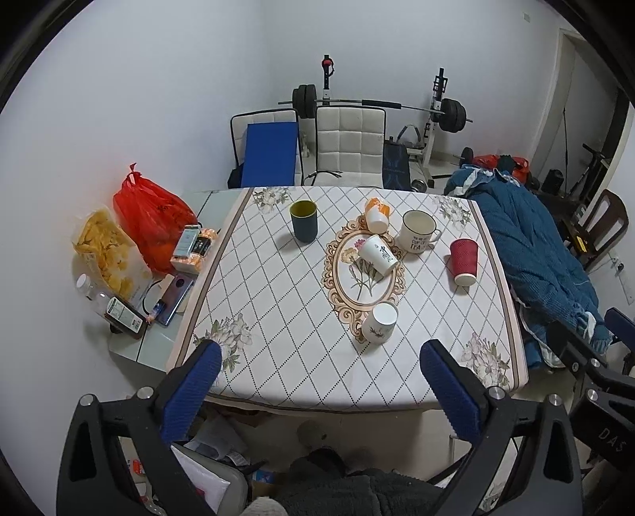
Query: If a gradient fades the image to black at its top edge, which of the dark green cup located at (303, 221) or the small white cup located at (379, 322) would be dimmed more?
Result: the dark green cup
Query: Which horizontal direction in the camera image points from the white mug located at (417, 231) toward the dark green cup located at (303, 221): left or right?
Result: left
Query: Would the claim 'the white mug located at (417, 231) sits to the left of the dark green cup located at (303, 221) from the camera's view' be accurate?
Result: no
